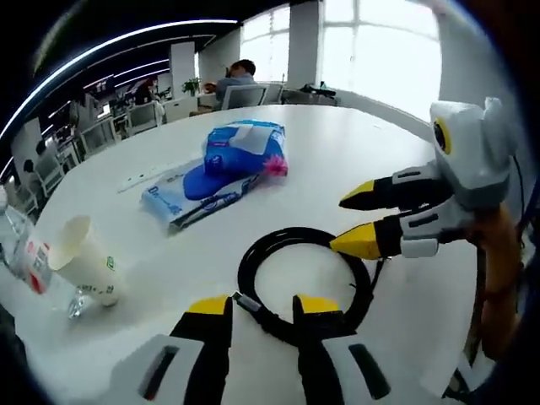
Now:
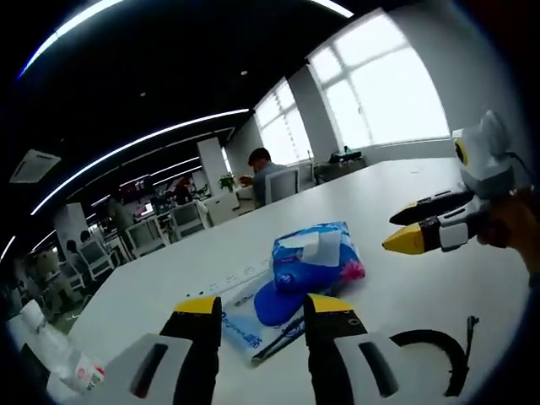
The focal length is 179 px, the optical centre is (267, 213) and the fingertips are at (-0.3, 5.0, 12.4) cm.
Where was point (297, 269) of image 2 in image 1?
[227, 153]
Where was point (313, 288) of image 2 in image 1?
[238, 174]
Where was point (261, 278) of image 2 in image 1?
[196, 161]
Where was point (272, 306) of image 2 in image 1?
[198, 183]
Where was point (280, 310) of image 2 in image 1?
[204, 187]
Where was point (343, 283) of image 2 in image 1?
[264, 176]
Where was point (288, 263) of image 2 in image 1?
[219, 147]
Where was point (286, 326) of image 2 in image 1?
[205, 199]
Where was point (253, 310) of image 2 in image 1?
[181, 186]
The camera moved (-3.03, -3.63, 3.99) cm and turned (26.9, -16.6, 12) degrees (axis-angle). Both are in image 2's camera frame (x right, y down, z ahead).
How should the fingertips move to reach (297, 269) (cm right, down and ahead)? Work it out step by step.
In image 1: (227, 153)
Lens distortion: too large to triangulate
Estimated depth ≈ 24.3 cm
Right of the camera ≈ 4.2 cm
Down from the camera ≈ 8.0 cm
Offset = (right, down, depth) - fingertips = (4.2, 8.0, 24.3) - (-0.3, 5.0, 12.4) = (4.5, 3.0, 11.9) cm
Is that point where the fingertips would close? no
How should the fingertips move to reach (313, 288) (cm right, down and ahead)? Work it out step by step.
In image 1: (238, 174)
Lens distortion: too large to triangulate
Estimated depth ≈ 23.8 cm
Right of the camera ≈ 6.6 cm
Down from the camera ≈ 10.9 cm
Offset = (right, down, depth) - fingertips = (6.6, 10.9, 23.8) - (-0.3, 5.0, 12.4) = (6.9, 5.9, 11.4) cm
Is that point where the fingertips would close? no
